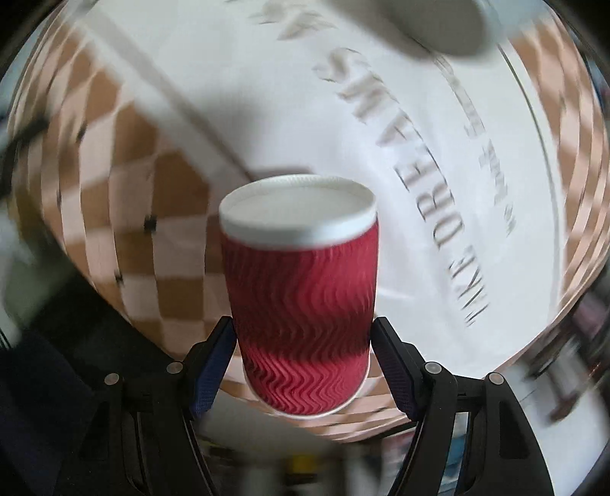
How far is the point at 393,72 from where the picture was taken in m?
0.095

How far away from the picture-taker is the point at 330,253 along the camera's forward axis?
0.080 meters

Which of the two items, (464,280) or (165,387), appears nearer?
(165,387)

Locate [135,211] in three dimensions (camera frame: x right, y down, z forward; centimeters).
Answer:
(-12.5, -3.5, 14.0)

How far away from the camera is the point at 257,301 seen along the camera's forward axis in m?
0.088

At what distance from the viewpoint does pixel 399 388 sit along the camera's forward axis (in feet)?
0.255

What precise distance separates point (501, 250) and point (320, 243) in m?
0.178

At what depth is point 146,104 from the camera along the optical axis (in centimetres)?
10.3

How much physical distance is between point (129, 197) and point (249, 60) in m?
0.126

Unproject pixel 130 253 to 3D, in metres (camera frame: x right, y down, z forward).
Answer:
(-0.144, -0.005, 0.158)

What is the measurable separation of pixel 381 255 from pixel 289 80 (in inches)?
4.88

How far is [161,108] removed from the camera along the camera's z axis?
0.106 metres

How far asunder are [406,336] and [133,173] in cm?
26.1

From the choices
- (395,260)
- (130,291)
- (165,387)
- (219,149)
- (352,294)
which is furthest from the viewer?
(130,291)

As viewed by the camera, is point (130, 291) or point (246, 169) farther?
point (130, 291)

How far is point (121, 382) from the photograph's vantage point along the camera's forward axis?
0.197 ft

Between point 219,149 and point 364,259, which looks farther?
point 219,149

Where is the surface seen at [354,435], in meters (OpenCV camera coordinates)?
(0.096, 0.328, 0.339)

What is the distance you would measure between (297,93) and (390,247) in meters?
0.112

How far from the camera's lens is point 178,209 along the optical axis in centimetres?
14.0

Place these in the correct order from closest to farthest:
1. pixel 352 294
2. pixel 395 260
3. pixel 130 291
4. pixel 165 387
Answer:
pixel 165 387, pixel 352 294, pixel 395 260, pixel 130 291

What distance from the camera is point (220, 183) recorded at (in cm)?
13.2

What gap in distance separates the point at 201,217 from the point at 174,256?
0.137 feet
